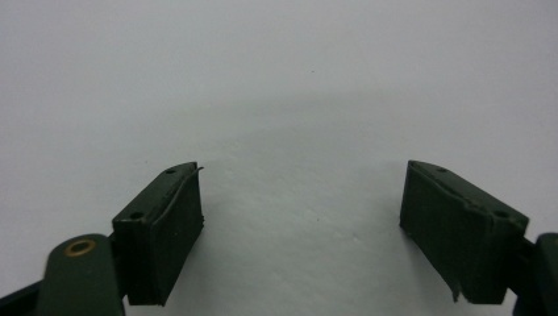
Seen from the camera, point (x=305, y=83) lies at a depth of 13.9 cm.
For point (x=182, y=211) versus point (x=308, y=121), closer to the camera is point (x=182, y=211).
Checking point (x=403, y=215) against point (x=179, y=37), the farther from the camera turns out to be point (x=179, y=37).
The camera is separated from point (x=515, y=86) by 13.9 cm.
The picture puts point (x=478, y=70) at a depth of 14.4 cm.
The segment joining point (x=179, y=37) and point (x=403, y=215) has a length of 14.5 cm.
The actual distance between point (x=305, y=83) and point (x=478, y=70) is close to 8.9 cm.
